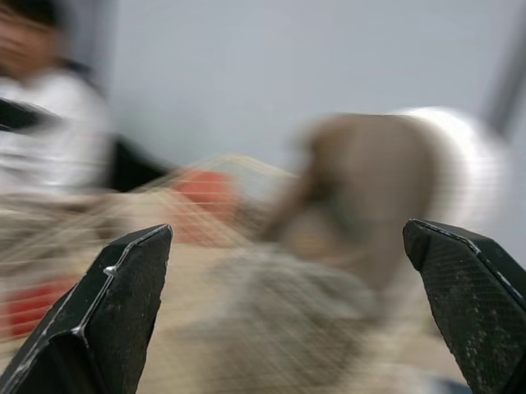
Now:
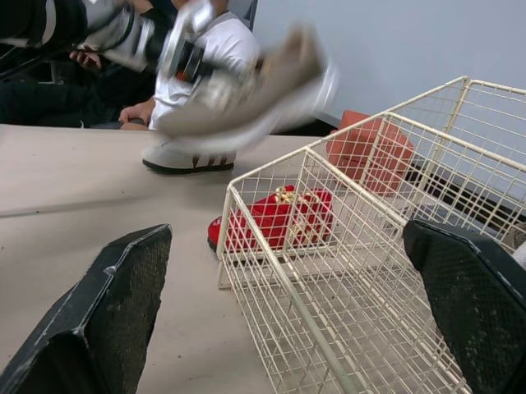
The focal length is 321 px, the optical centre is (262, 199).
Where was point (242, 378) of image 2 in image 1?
out of view
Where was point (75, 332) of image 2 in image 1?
on the gripper
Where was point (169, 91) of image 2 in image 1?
[6, 153]
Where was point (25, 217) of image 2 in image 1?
out of view
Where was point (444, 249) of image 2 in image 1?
on the gripper
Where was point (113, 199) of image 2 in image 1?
out of view
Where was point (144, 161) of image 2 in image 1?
out of view
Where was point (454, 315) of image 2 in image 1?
on the gripper
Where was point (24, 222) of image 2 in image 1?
out of view
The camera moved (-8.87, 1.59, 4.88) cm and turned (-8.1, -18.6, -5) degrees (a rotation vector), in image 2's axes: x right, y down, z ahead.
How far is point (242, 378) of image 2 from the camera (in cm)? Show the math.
In image 1: out of view, so can't triangulate
Depth ≈ 23.2 cm
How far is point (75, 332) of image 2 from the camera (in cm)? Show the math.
In image 1: it moves with the camera, so can't triangulate
Depth ≈ 5.5 cm
